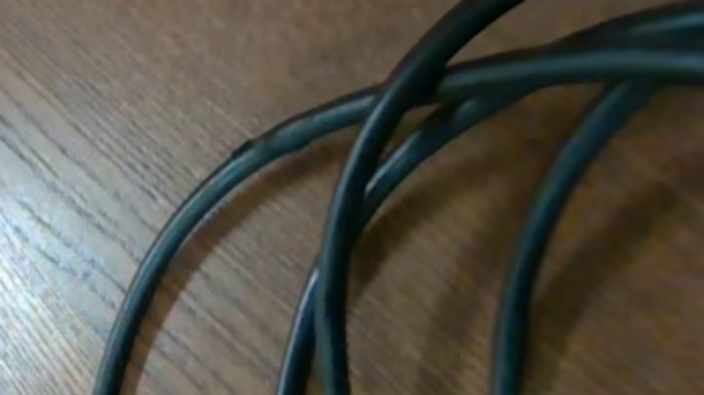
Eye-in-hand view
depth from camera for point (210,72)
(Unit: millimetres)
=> 157 millimetres
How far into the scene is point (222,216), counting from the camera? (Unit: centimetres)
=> 15.2 centimetres
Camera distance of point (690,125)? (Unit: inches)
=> 5.0 inches
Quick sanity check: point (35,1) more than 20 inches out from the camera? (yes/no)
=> no
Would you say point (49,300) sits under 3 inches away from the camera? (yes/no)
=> no
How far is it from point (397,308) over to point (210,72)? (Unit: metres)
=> 0.071 metres
